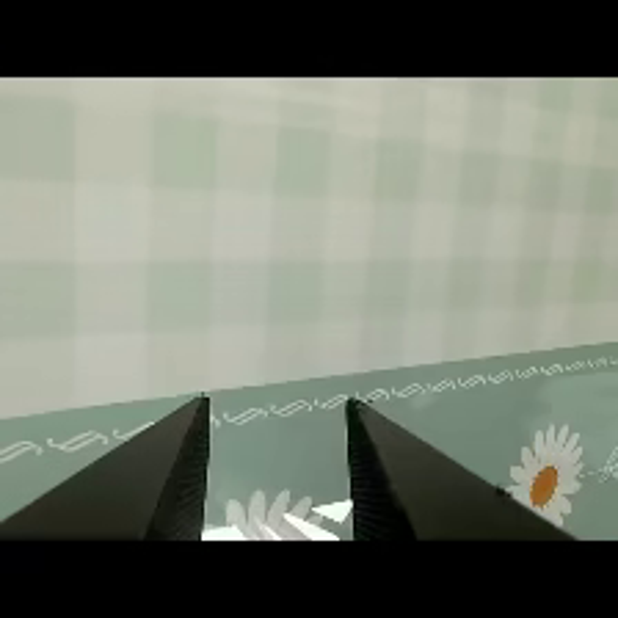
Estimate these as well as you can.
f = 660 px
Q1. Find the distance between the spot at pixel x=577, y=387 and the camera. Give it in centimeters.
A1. 60.3 cm

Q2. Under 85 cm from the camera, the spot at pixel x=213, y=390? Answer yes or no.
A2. Yes

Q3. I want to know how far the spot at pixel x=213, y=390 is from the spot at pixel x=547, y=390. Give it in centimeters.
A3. 32.8 cm

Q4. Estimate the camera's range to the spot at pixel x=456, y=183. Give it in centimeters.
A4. 47.1 cm

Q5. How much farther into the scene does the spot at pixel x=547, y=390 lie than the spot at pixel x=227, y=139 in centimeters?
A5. 20.9 cm

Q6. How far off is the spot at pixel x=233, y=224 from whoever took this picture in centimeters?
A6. 38.1 cm

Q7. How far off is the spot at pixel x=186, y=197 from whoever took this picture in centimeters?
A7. 36.2 cm

